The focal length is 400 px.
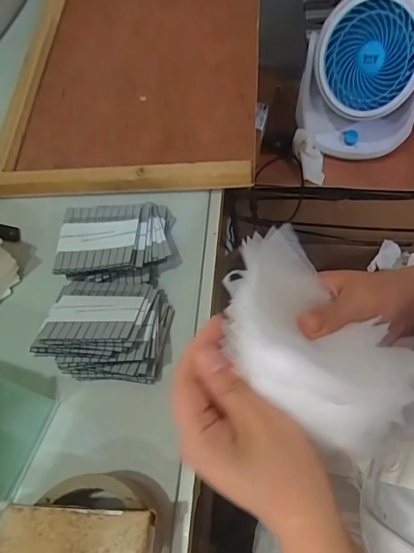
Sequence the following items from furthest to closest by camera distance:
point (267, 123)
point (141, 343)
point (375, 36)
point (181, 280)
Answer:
1. point (267, 123)
2. point (375, 36)
3. point (181, 280)
4. point (141, 343)

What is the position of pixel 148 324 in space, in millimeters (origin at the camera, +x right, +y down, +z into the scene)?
(-50, 48, 364)

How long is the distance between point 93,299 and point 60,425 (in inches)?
4.67

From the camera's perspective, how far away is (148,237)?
0.419 metres

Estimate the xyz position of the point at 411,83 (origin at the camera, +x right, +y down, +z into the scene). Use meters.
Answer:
(0.370, -0.332, 0.749)

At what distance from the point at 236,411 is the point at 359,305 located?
0.377ft

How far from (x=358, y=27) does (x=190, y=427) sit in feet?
2.544

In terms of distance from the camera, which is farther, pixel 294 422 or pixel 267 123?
pixel 267 123

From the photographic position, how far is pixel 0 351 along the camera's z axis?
403mm

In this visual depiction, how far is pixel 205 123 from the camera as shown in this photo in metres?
0.516

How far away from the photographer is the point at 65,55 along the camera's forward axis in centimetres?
61.5

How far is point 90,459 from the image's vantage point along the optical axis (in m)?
0.334

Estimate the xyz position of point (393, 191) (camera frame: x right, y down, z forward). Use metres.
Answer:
(0.413, -0.174, 0.880)

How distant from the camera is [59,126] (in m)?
0.549

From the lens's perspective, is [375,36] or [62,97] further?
[375,36]

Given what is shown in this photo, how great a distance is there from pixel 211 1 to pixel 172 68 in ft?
0.407

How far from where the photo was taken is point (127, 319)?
14.11 inches

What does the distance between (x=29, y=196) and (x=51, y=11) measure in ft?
1.141

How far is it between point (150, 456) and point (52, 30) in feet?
1.936

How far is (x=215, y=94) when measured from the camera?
0.548 meters

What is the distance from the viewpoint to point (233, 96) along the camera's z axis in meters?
0.534

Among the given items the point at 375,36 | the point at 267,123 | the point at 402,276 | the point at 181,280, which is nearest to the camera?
the point at 402,276

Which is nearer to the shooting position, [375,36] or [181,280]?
[181,280]
